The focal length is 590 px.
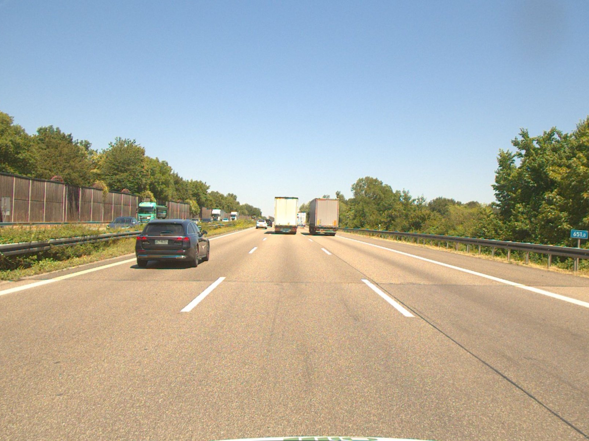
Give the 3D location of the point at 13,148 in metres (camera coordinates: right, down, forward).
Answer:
(-30.46, -7.47, 64.58)

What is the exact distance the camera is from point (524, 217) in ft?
113

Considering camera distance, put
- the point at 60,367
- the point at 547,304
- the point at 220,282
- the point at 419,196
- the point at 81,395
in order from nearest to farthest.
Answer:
1. the point at 81,395
2. the point at 60,367
3. the point at 547,304
4. the point at 220,282
5. the point at 419,196

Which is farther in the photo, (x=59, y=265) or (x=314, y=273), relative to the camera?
(x=59, y=265)

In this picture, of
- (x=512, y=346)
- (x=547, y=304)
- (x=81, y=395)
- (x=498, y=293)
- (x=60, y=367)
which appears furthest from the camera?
(x=498, y=293)

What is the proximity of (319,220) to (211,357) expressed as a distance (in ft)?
190

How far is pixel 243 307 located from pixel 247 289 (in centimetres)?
267

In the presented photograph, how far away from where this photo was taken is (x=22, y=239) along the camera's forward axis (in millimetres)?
16718

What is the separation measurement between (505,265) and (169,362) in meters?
16.9

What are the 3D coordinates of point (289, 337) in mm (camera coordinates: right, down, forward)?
(-61, 1457, 7766)

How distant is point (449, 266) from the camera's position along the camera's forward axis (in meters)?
20.0

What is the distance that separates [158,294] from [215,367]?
5980 millimetres

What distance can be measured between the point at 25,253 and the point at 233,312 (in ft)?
33.0

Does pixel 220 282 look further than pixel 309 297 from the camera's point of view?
Yes

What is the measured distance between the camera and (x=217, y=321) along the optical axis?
9044 millimetres

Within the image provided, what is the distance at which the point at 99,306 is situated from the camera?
33.8ft

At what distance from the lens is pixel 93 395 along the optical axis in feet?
16.9

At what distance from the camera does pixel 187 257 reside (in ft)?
56.3

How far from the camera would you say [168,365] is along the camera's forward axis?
6.21 m

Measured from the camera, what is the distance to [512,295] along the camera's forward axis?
12.6 m

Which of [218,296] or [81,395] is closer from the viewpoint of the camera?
[81,395]

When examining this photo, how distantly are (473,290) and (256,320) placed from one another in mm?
6293

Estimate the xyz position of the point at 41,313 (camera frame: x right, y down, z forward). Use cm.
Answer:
(-404, 141, 950)
